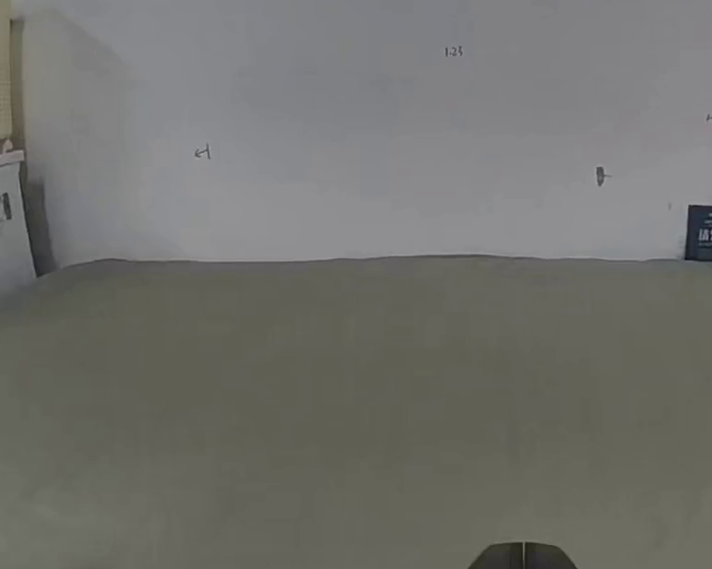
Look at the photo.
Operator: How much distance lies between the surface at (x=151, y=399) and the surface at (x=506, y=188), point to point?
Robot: 87.4 centimeters
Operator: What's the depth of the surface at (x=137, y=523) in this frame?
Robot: 41.0 centimeters
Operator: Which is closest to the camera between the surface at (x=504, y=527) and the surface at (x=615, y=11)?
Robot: the surface at (x=504, y=527)
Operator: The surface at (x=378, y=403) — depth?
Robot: 56.0 centimeters
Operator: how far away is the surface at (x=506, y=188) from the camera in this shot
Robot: 115.6 centimeters
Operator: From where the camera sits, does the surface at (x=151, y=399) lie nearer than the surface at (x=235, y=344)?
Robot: yes
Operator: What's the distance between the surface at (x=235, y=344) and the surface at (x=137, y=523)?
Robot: 37.1 centimeters
